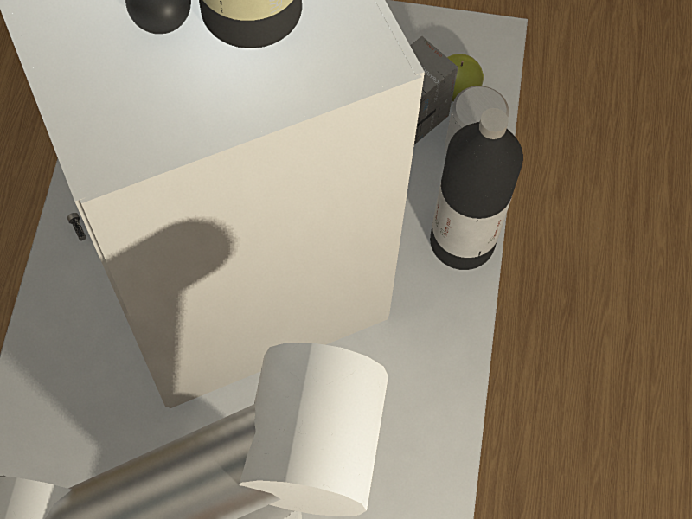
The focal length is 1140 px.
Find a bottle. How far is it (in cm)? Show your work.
Pixel: (475, 191)
Opposite edges: (442, 177), (510, 199)
Size in pixels = sqrt((510 - 442)^2 + (199 - 177)^2) = 71 px
True size ≈ 8.6 cm
Depth = focal length * true size / size in pixels = 1140 * 8.6 / 71 = 138.1 cm
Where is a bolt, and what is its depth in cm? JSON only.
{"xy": [76, 225], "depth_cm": 151.6}
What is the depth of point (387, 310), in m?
1.46
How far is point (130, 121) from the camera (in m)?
0.94
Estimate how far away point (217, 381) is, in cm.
141.7
